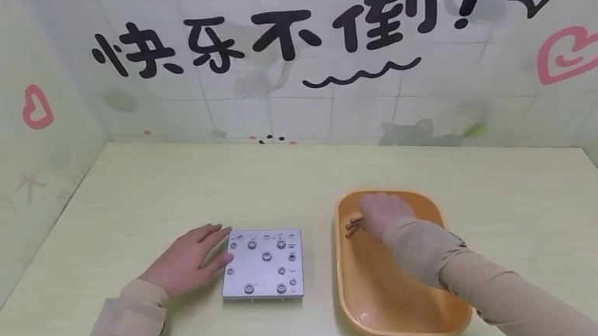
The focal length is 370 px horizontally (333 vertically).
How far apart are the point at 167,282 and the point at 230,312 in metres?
0.116

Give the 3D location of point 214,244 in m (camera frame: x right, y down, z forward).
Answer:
(-0.127, 0.125, 0.559)

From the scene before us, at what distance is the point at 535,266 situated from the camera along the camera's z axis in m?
0.590

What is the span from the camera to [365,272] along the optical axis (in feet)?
1.946

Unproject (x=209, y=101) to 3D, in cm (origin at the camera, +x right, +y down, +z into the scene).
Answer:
(-17.4, -14.4, 70.4)

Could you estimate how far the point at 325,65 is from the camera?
0.624m

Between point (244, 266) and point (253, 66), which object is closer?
point (244, 266)

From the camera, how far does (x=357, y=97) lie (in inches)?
27.05

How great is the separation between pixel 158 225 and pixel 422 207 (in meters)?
0.453

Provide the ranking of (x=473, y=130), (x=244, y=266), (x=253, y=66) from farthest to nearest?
(x=473, y=130), (x=253, y=66), (x=244, y=266)

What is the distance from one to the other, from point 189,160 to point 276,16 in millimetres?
382

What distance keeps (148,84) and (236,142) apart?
22.8 centimetres

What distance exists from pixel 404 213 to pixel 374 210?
0.129ft

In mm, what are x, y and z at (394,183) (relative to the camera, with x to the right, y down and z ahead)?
(177, 31, 702)

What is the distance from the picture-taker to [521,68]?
2.055ft

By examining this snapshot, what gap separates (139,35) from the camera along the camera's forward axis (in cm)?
57.3

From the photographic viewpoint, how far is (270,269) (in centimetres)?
55.0

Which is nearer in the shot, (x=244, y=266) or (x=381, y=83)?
(x=244, y=266)

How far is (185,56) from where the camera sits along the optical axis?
60.9cm

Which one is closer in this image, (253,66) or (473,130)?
(253,66)

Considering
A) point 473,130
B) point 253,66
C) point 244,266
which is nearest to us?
point 244,266

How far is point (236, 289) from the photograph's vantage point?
0.531 metres

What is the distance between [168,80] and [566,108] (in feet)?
2.390
